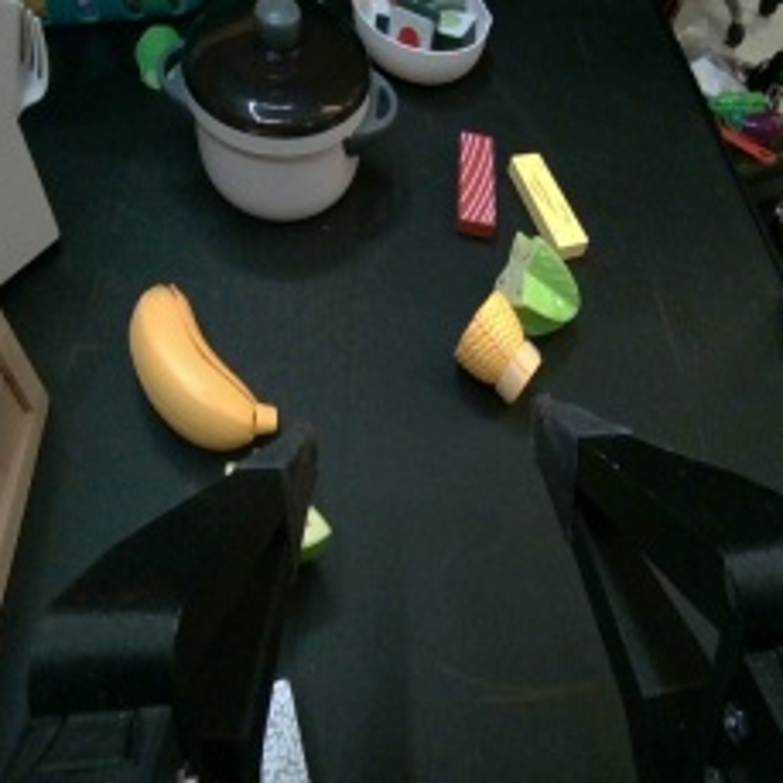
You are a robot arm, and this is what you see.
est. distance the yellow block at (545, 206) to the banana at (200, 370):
24.2 cm.
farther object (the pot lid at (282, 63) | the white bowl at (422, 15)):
The white bowl.
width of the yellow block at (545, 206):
2.5 cm.
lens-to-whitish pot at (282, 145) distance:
30.2 cm.
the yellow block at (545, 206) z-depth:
37.4 cm.
